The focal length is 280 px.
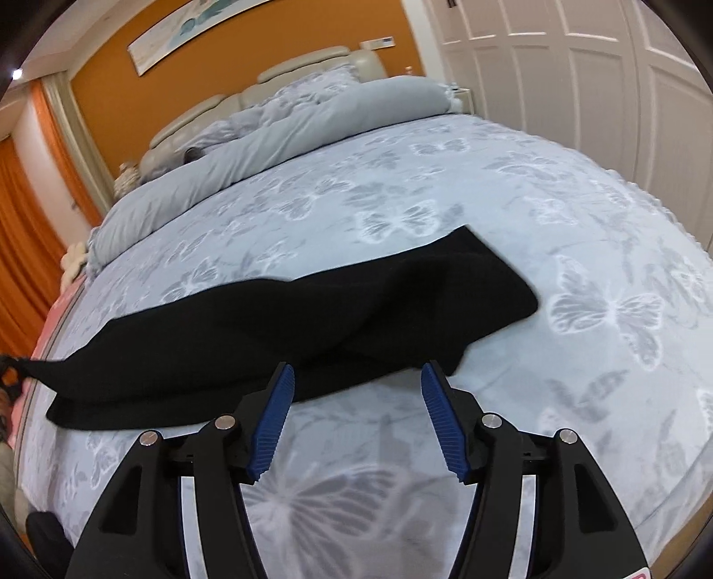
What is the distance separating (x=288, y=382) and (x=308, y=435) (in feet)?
0.309

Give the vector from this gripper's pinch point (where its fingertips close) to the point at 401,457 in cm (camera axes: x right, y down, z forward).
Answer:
(2.6, 6.2, 2.2)

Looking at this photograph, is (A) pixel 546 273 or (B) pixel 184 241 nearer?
(A) pixel 546 273

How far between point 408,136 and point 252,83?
61.73 inches

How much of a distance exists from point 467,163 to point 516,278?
30.8cm

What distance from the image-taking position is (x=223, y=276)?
37.9 centimetres

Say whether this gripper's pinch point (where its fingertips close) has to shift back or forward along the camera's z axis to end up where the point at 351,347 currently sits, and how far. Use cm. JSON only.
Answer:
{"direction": "forward", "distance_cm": 6.9}

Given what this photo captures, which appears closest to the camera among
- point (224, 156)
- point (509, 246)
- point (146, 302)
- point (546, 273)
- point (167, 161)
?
point (546, 273)

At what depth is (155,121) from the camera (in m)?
1.366

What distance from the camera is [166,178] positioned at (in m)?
0.910

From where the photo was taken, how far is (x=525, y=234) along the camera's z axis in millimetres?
250

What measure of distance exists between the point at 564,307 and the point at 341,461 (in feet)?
0.679

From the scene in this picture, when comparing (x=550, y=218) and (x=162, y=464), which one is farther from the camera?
(x=550, y=218)

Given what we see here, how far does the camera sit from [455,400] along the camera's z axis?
8.6 cm

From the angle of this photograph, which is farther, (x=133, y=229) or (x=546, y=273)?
(x=133, y=229)

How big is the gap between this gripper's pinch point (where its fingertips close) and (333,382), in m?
0.080

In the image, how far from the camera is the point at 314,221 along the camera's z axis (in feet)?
1.316

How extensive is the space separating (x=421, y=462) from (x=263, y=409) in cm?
11.3

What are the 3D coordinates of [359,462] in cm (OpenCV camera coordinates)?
(0.1, 10.5, 15.6)

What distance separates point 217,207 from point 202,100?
1.542 meters

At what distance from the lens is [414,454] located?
0.150 metres

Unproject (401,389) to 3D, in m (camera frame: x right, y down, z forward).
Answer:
(0.030, 0.063, 0.185)

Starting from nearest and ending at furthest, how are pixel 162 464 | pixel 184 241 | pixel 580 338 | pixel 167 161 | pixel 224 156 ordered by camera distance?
pixel 162 464
pixel 580 338
pixel 184 241
pixel 224 156
pixel 167 161

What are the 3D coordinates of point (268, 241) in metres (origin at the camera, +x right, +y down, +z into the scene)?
(-0.138, -0.090, 0.406)

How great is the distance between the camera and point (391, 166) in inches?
18.77

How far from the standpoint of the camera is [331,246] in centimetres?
33.8

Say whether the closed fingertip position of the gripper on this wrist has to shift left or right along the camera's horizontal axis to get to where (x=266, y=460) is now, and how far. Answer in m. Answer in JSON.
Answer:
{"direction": "left", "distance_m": 0.029}
